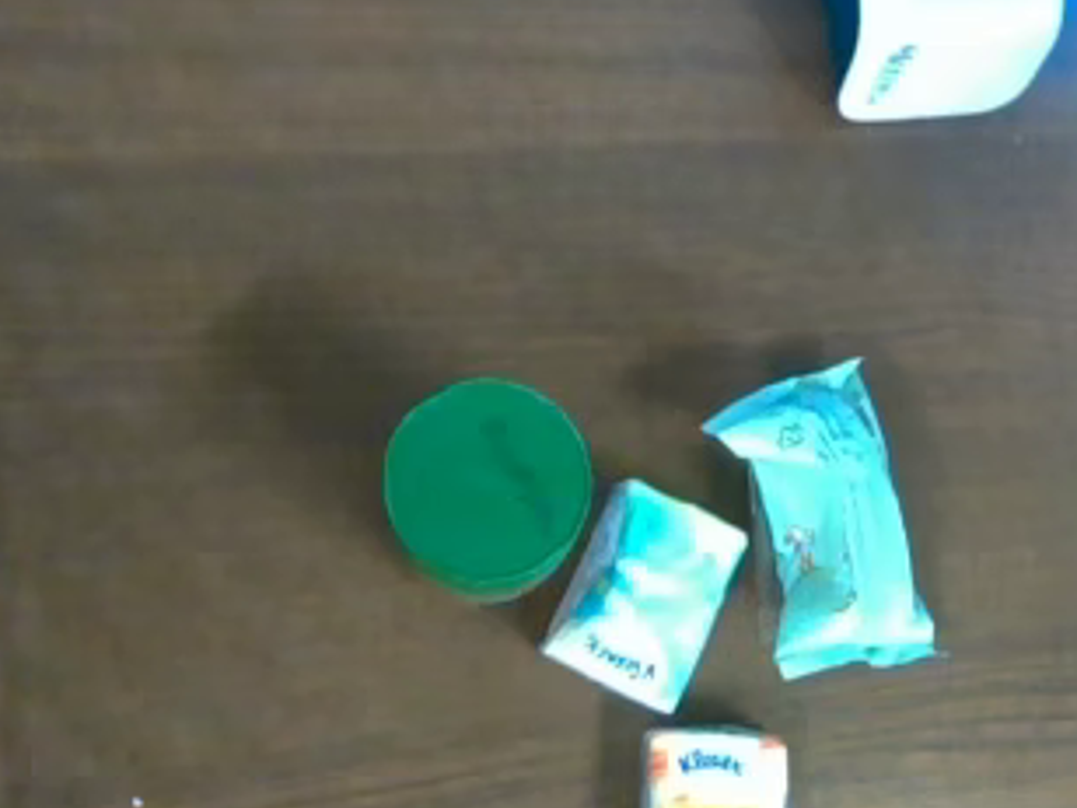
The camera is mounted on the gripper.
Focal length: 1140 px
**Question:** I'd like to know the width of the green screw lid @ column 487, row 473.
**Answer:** approx. 0.065 meters

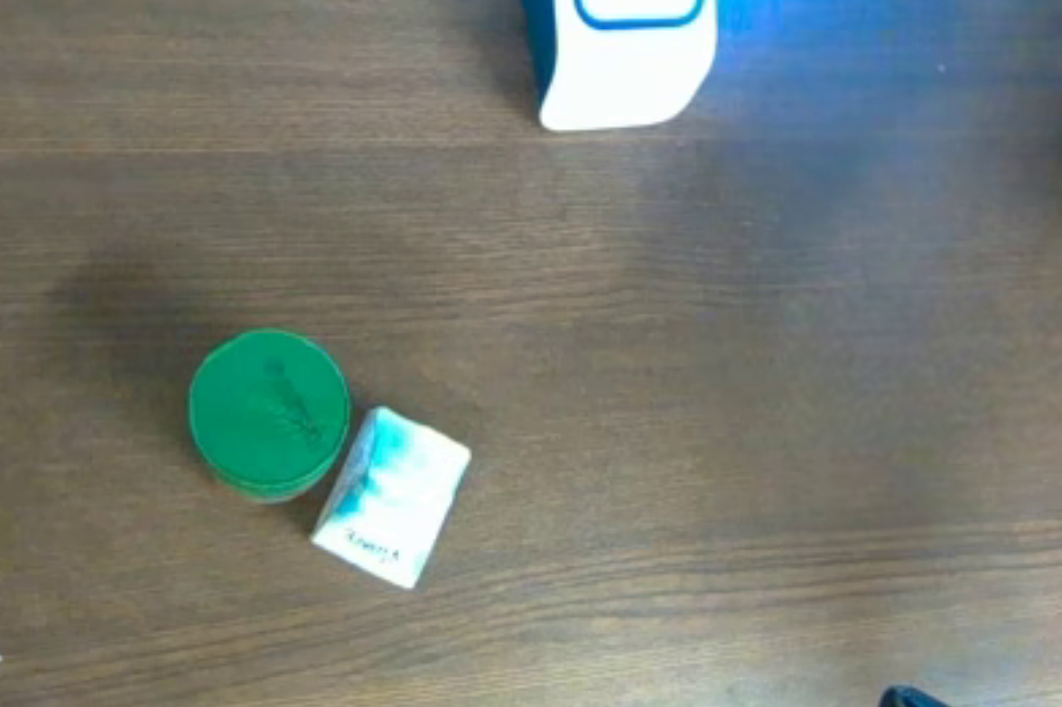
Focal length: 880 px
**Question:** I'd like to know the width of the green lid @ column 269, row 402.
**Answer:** approx. 0.064 meters

